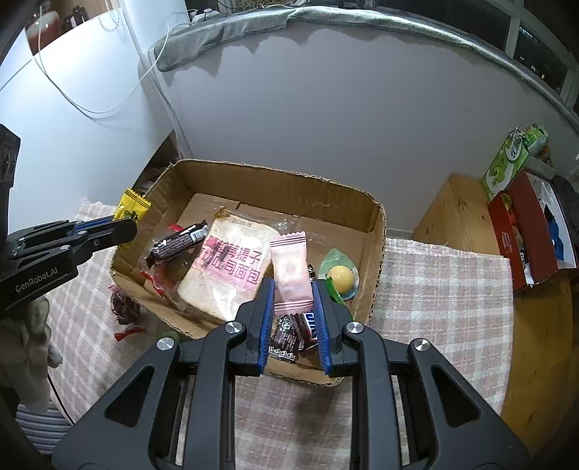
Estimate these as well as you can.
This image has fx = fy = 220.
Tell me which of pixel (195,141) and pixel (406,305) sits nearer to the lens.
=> Pixel (406,305).
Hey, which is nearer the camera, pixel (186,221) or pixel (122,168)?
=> Pixel (186,221).
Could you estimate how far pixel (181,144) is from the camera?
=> Around 72.8 cm.
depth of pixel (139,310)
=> Around 22.3 cm.
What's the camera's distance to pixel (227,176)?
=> Around 25.2 cm.
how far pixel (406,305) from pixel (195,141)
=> Around 80.0 cm.
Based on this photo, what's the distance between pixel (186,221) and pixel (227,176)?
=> Around 8.7 cm.
